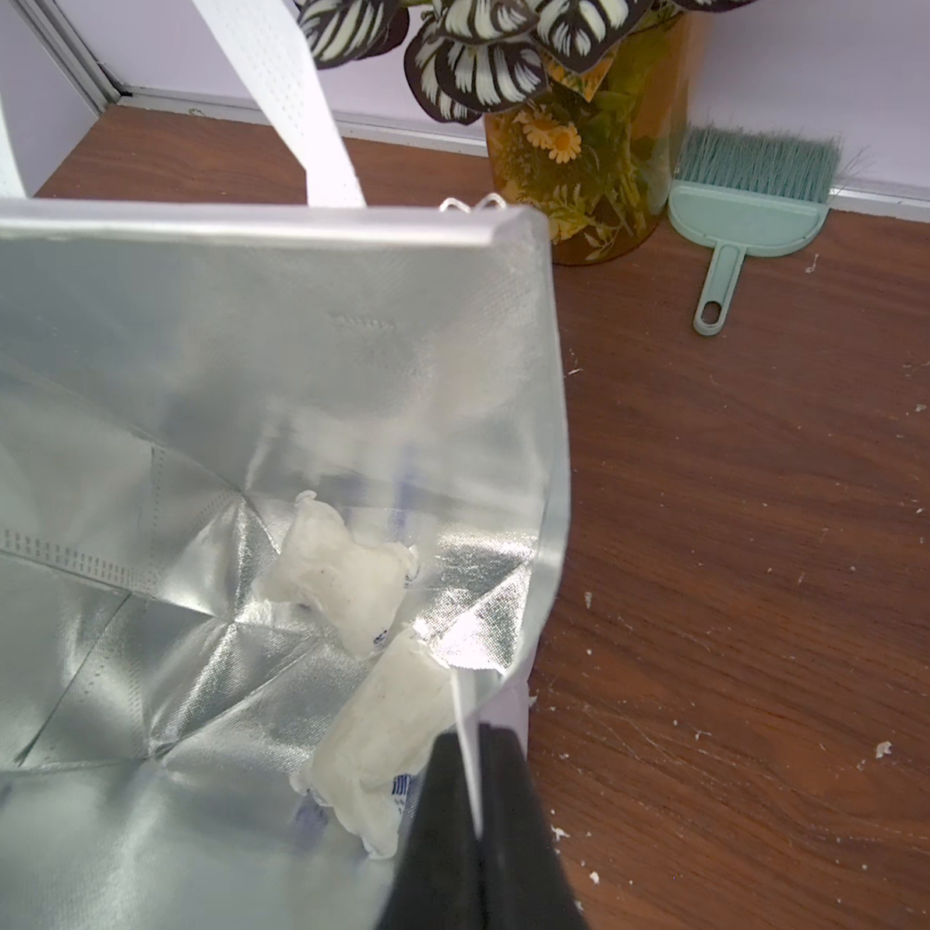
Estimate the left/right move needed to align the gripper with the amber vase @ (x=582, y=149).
Right by 0.081 metres.
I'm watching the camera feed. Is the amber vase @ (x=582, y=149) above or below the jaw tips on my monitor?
Above.
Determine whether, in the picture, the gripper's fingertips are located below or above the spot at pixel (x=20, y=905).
Above.
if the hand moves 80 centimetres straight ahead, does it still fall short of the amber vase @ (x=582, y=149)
No.
